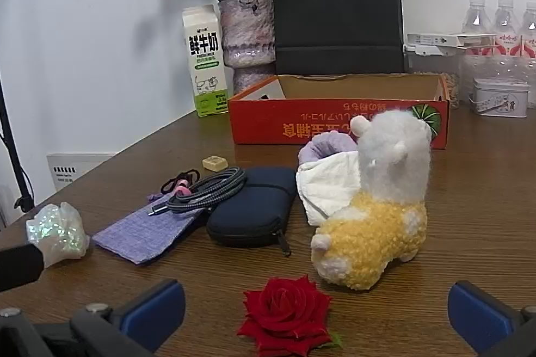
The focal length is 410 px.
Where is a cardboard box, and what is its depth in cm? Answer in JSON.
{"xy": [284, 108], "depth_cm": 57.3}
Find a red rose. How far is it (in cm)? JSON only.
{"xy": [284, 322], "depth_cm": 23.1}
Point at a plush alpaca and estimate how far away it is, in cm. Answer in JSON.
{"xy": [381, 226], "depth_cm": 27.8}
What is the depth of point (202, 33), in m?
0.752
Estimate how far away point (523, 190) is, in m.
0.419
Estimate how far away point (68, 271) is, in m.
0.327
